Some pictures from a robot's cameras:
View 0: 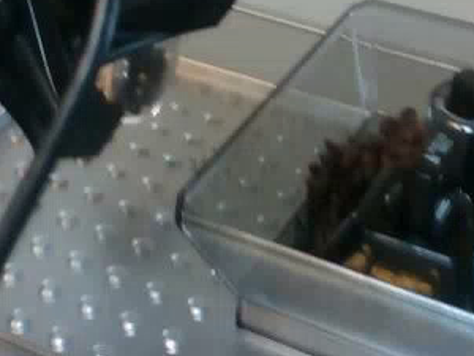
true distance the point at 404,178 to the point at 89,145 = 11.7 centimeters.
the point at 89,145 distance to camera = 27.4 centimeters.
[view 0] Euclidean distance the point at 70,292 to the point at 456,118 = 15.8 centimeters.
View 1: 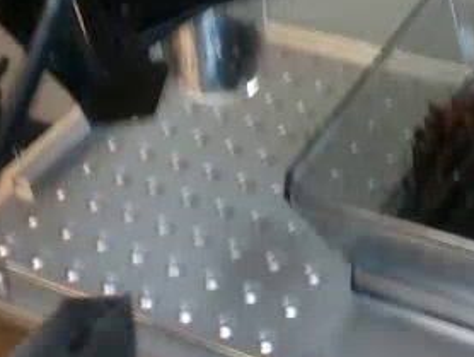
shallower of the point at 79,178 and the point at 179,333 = The point at 179,333.
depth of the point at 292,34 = 52.8 centimeters.
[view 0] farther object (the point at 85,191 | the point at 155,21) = The point at 85,191.
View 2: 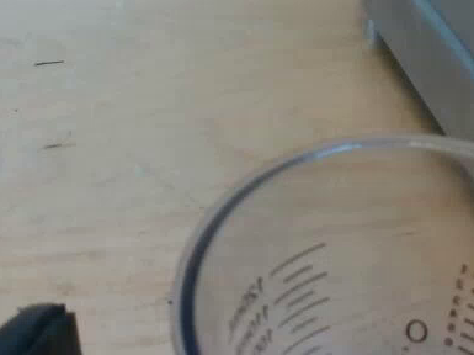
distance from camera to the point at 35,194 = 27.5 centimeters.
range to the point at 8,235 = 26.0 centimeters.
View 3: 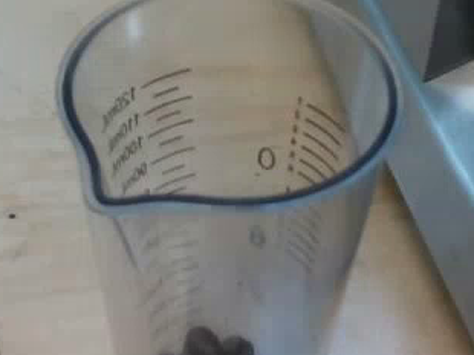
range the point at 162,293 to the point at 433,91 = 12.0 centimeters.
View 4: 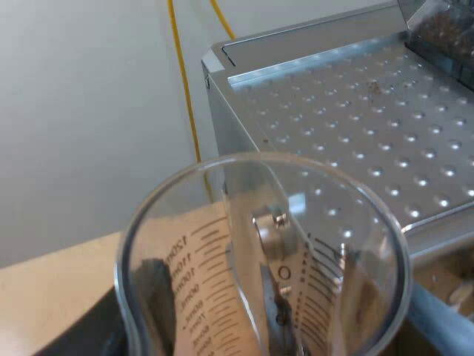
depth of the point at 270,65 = 36.3 centimeters.
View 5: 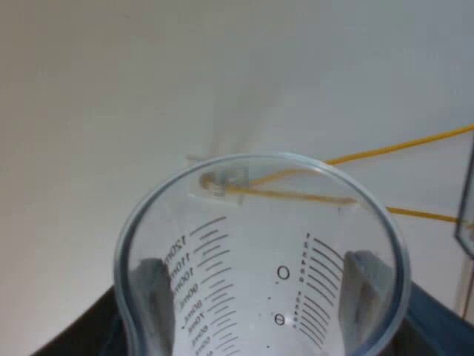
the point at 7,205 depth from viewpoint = 66.5 centimeters.
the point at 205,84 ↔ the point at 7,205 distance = 34.2 centimeters.
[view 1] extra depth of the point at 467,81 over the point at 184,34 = 8.4 centimeters.
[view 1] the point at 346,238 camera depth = 36.7 centimeters.
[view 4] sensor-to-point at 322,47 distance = 37.5 centimeters.
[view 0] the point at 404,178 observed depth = 33.3 centimeters.
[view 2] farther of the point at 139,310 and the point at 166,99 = The point at 166,99.
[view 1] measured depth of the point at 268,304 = 40.4 centimeters.
